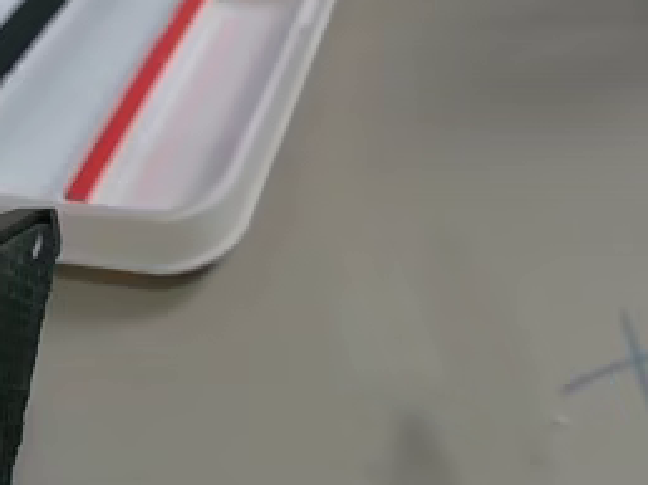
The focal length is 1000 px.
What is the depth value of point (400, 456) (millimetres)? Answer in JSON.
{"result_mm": 196}

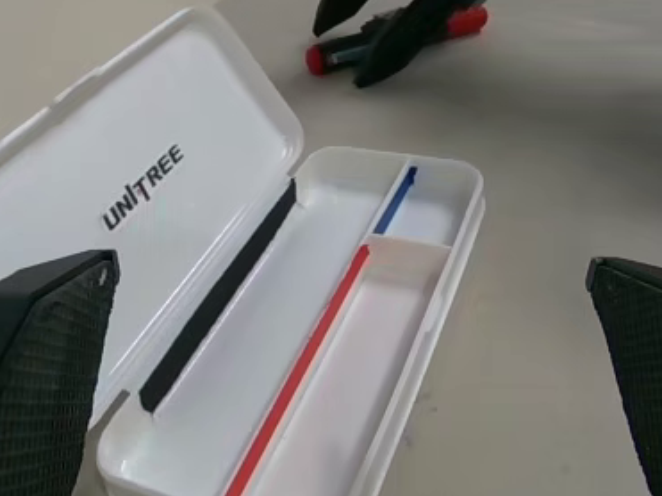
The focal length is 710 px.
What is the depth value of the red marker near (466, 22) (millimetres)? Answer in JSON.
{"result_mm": 435}

